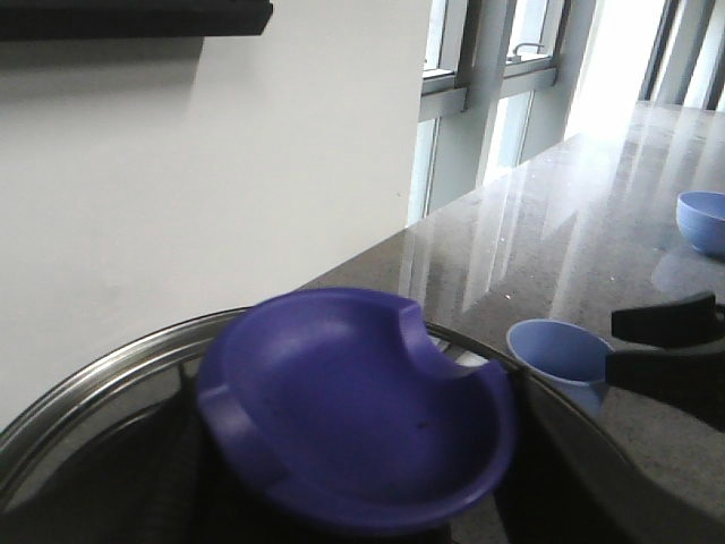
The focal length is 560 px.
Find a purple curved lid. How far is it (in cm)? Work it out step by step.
Pixel: (352, 414)
Opposite edges: (233, 322), (477, 500)
Size in the image = sqrt((477 - 233)^2 + (500 - 322)^2) = 302 px
Actual size: about 5.3 cm
Depth = focal length * actual size / size in the image = 560 * 5.3 / 302 = 9.8 cm
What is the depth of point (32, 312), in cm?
40.7
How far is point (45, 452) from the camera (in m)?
0.16
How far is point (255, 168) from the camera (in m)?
0.55
